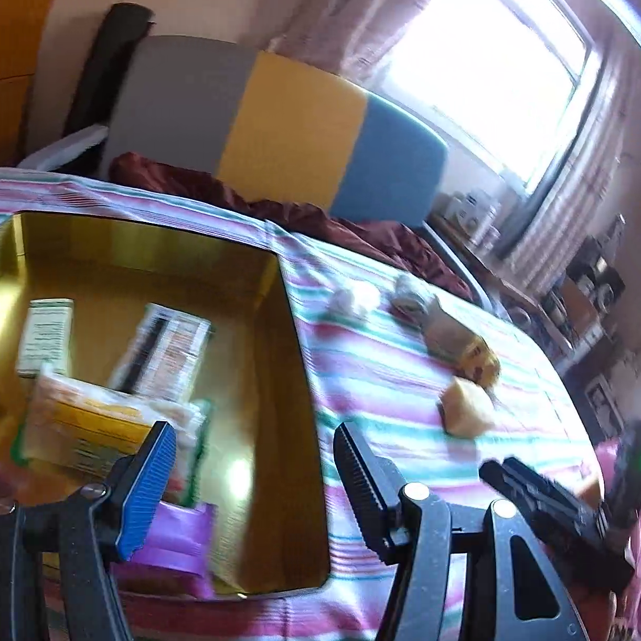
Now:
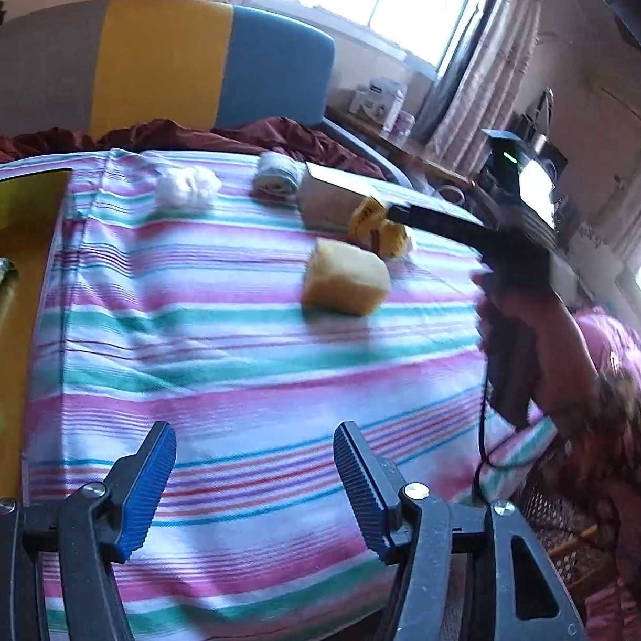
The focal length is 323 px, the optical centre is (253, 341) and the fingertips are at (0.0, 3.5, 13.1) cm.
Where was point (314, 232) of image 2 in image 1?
[435, 358]
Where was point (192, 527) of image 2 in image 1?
[364, 581]
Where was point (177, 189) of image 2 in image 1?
[353, 301]
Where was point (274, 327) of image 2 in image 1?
[418, 443]
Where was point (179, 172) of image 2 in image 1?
[352, 282]
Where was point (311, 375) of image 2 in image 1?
[439, 483]
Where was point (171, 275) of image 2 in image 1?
[349, 382]
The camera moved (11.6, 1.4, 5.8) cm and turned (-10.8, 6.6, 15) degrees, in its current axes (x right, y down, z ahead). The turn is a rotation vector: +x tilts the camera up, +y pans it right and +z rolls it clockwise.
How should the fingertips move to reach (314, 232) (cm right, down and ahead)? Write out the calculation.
In image 1: (435, 358)
Lens distortion: too large to triangulate
Estimated depth: about 33.8 cm
Right of the camera: about 6.7 cm
Down from the camera: about -12.0 cm
Offset = (right, down, depth) - fingertips = (6.7, -12.0, 33.8) - (0.0, 3.5, 13.1) = (6.7, -15.5, 20.7) cm
Between the fingers? no
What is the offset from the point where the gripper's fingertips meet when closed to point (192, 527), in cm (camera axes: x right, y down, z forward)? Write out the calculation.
In image 1: (364, 581)
Lens distortion: too large to triangulate
Estimated depth: about 13.2 cm
Right of the camera: about -2.9 cm
Down from the camera: about 8.8 cm
Offset = (right, down, depth) - fingertips = (-2.9, 8.8, 13.2) - (0.0, 3.5, 13.1) = (-2.9, 5.3, 0.1) cm
Between the fingers? no
